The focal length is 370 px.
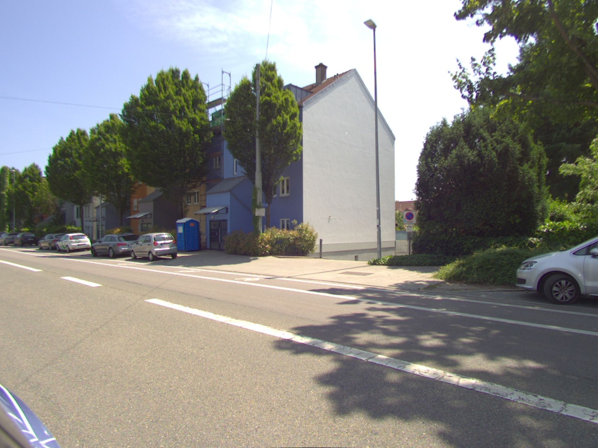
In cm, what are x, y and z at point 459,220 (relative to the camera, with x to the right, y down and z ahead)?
(665, -16, 1519)

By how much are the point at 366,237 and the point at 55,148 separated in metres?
36.3

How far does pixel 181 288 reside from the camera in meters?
9.78

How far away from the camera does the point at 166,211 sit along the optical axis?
33632 mm

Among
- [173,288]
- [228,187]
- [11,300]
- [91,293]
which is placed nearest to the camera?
[11,300]

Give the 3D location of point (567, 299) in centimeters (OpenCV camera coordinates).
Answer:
(555, 151, 749)

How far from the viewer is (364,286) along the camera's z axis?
10.5 metres

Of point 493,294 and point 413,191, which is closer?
point 493,294

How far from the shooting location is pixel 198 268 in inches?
681

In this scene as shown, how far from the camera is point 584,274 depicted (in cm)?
727

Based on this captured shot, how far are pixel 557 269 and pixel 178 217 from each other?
26861mm

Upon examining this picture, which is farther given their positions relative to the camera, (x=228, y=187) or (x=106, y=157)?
(x=106, y=157)

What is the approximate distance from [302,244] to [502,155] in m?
12.0

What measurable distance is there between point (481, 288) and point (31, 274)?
1450 centimetres

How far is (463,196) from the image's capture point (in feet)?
48.0

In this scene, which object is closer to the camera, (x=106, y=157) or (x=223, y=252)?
(x=223, y=252)

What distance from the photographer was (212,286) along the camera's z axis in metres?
10.2

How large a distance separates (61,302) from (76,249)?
89.2ft

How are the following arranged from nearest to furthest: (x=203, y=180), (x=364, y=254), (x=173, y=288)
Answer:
(x=173, y=288)
(x=364, y=254)
(x=203, y=180)

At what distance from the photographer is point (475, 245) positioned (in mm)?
14763

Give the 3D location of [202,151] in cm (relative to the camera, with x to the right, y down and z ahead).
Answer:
(-738, -540, 2901)

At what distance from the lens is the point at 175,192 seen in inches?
1142

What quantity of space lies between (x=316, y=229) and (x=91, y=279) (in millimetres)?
15075
